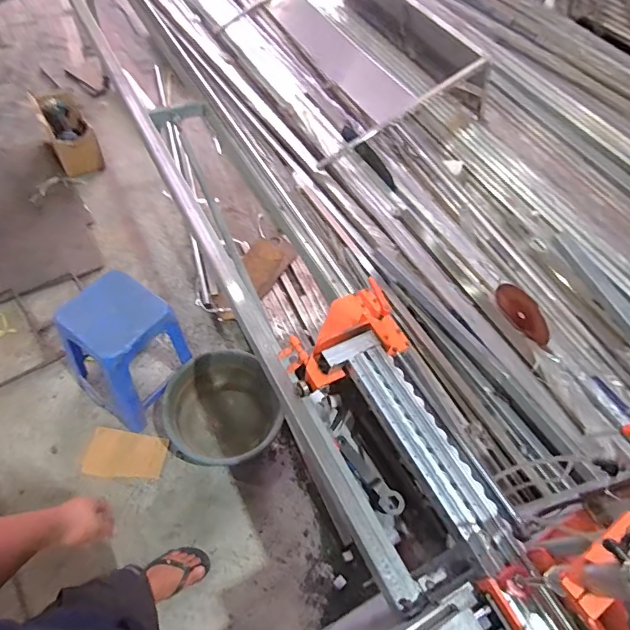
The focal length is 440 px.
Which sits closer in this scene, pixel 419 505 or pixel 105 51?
pixel 419 505

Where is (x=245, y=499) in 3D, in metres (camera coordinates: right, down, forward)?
(-0.232, 0.606, 1.417)

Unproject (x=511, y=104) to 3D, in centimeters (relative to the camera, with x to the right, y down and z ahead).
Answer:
(106.7, -115.2, 251.4)

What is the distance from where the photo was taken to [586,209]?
2.124 metres

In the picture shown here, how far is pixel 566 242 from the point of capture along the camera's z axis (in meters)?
1.817

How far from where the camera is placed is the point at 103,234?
2010mm

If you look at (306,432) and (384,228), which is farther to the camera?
(384,228)

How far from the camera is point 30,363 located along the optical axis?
1.586 meters

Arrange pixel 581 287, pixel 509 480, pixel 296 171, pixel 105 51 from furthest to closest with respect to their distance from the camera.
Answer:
pixel 296 171 > pixel 581 287 > pixel 105 51 > pixel 509 480

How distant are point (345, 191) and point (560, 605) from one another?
70.74 inches

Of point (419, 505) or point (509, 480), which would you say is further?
point (509, 480)

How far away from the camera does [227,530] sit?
54.23 inches

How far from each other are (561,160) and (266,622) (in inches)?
95.34

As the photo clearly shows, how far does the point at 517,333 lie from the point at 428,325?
1.031 ft

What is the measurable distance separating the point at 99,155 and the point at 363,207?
1.342m

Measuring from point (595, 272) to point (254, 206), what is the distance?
1.481 metres

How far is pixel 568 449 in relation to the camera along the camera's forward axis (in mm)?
1464

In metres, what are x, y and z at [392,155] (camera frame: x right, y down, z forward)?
(0.388, -0.814, 2.281)

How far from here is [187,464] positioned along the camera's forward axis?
1.451m

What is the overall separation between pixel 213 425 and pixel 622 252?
179.9 centimetres

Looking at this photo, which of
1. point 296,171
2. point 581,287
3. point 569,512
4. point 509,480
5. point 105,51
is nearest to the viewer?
point 569,512

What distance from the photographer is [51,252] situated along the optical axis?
1918 millimetres

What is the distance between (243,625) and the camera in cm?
127.5
